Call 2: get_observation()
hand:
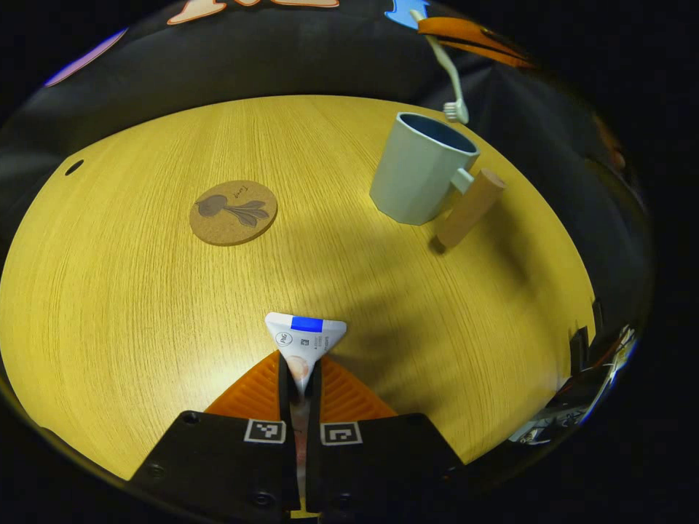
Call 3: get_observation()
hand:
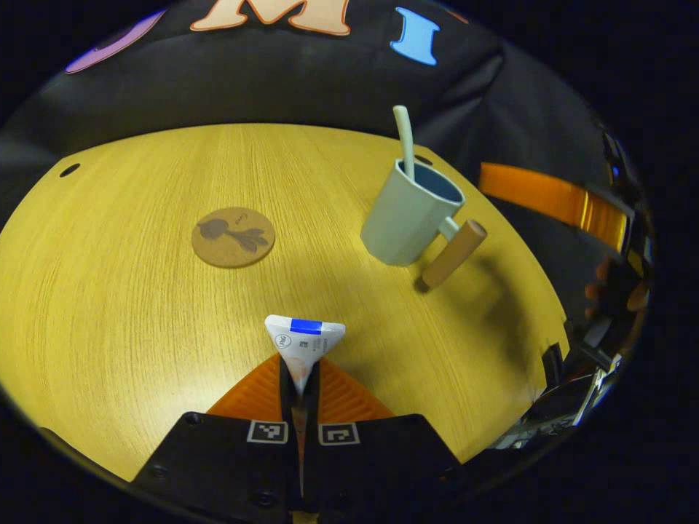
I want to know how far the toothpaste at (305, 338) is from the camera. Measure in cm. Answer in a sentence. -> Seen from the camera, the toothpaste at (305, 338) lies at a depth of 11 cm.
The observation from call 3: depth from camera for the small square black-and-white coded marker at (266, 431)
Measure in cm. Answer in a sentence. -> The range from the camera to the small square black-and-white coded marker at (266, 431) is 6 cm.
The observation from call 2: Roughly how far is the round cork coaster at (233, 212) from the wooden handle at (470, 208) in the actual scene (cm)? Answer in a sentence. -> The vector from the round cork coaster at (233, 212) to the wooden handle at (470, 208) has a length of 19 cm.
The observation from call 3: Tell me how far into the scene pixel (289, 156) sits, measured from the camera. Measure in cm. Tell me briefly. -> Pixel (289, 156) is at a depth of 35 cm.
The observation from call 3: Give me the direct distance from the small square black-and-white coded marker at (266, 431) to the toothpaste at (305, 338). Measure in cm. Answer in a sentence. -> The estimated distance from the toothpaste at (305, 338) to the small square black-and-white coded marker at (266, 431) is 6 cm.
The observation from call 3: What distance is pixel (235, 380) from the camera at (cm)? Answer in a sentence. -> The distance from the camera to pixel (235, 380) comes out to 12 cm.
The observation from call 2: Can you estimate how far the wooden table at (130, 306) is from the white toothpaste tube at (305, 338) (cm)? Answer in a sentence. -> The 3D distance between the white toothpaste tube at (305, 338) and the wooden table at (130, 306) comes to 14 cm.
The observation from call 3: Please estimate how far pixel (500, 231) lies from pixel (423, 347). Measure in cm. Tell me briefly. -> Pixel (500, 231) and pixel (423, 347) are 41 cm apart.
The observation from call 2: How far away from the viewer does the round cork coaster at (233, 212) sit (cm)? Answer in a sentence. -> The distance from the camera to the round cork coaster at (233, 212) comes out to 18 cm.
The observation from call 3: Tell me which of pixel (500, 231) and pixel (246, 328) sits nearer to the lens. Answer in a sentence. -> Comparing pixel (500, 231) with pixel (246, 328), the nearer to the camera is pixel (246, 328).
